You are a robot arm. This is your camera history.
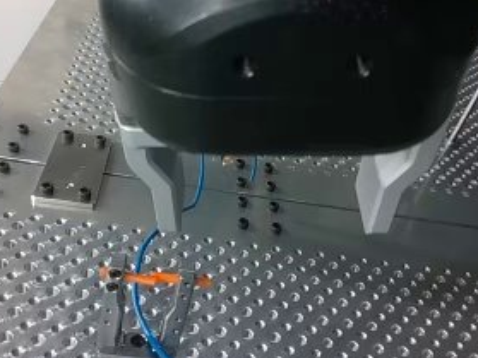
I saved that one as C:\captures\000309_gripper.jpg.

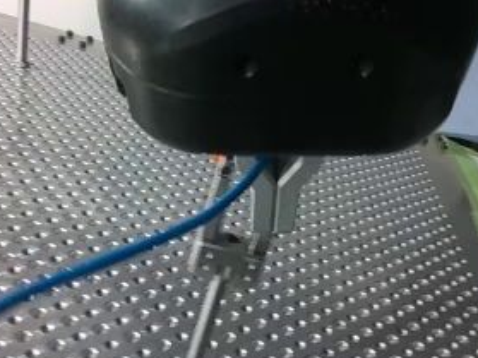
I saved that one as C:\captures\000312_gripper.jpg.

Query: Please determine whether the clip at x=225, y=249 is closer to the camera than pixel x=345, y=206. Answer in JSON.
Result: {"value": true}
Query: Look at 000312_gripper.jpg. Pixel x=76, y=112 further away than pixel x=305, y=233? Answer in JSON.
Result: {"value": true}
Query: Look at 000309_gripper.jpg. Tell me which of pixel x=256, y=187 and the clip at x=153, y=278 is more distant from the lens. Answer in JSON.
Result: {"value": "pixel x=256, y=187"}
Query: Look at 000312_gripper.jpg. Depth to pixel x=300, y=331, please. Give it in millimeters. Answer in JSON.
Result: {"value_mm": 364}
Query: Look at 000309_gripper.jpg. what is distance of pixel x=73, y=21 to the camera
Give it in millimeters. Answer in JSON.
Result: {"value_mm": 703}
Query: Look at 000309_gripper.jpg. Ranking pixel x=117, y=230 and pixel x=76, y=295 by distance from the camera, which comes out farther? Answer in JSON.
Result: {"value": "pixel x=117, y=230"}
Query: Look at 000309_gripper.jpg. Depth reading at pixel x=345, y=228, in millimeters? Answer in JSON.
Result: {"value_mm": 489}
